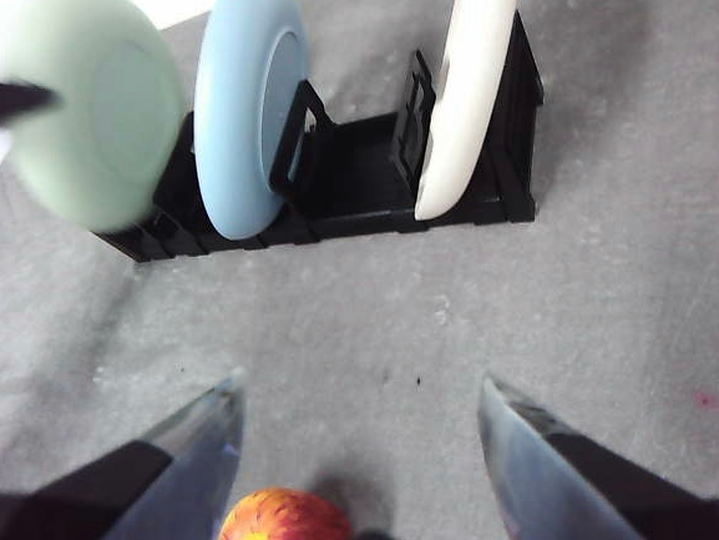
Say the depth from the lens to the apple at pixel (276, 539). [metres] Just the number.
0.287
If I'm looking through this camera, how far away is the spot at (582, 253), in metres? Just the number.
0.352
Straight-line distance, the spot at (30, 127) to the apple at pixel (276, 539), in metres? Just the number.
0.305
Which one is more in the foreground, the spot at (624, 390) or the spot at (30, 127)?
spot at (624, 390)
